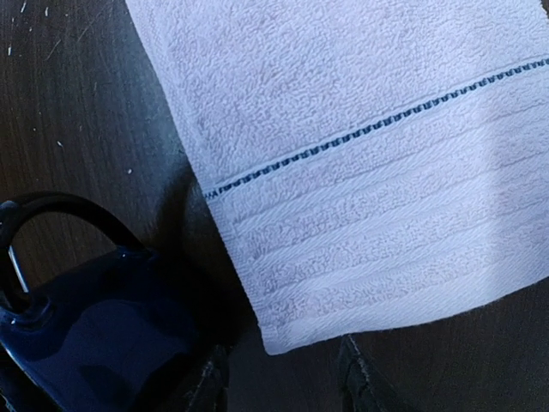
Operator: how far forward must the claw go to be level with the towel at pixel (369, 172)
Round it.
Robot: 0.03 m.
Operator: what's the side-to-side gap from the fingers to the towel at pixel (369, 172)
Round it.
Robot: Right: 0.03 m.
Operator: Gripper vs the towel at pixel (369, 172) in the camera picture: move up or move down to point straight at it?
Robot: Up.
